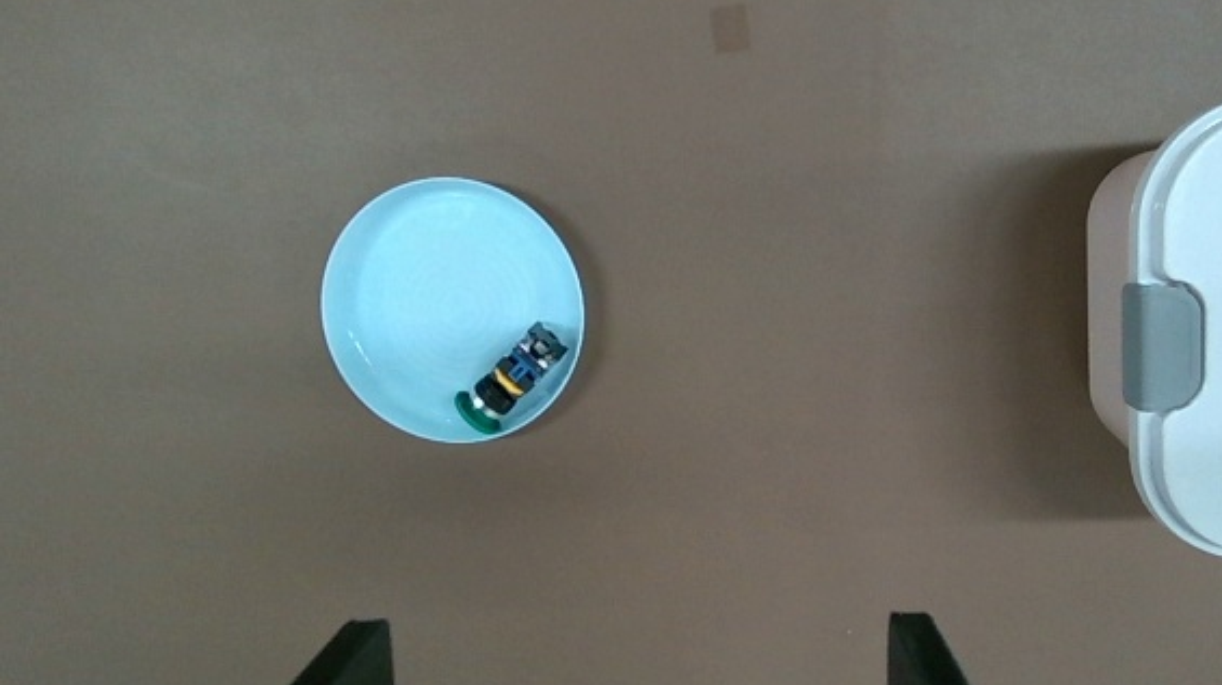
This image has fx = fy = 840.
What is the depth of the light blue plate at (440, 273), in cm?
59.1
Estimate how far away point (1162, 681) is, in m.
0.60
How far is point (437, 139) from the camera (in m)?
0.58
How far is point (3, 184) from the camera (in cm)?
60.4
